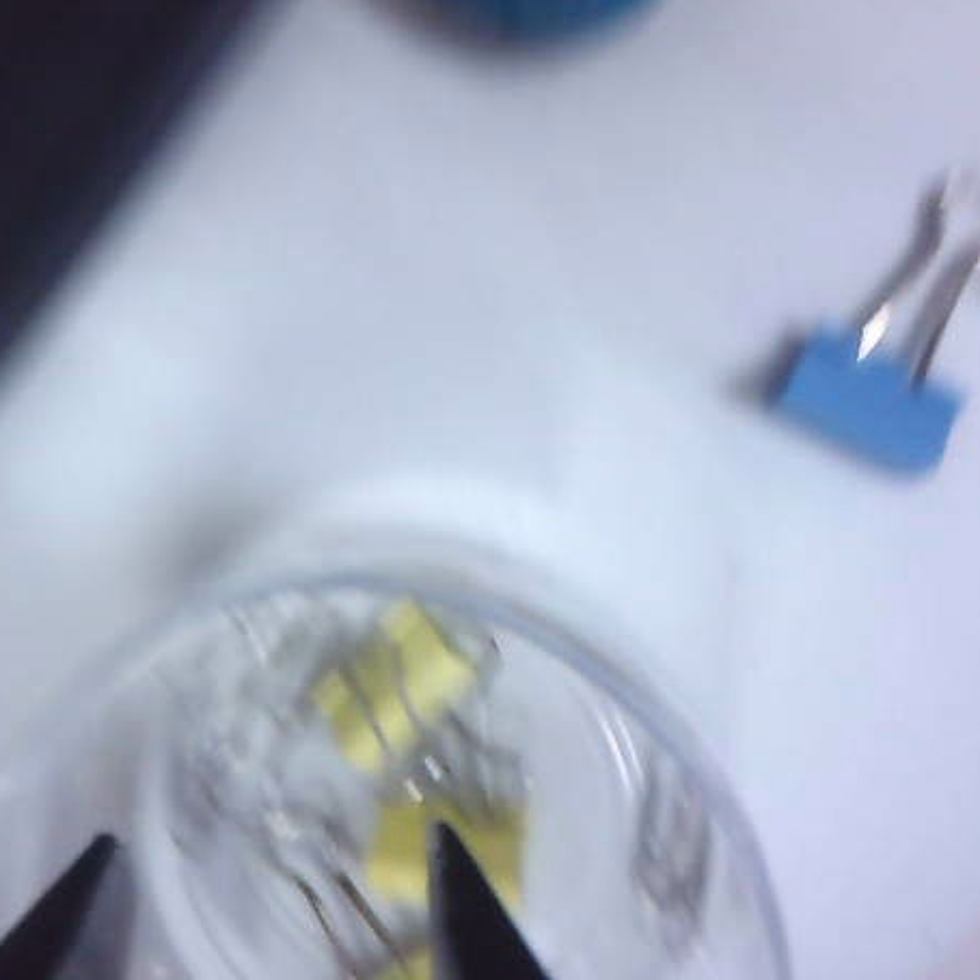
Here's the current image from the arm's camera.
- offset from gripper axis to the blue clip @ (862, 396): 86 mm right / 13 mm up
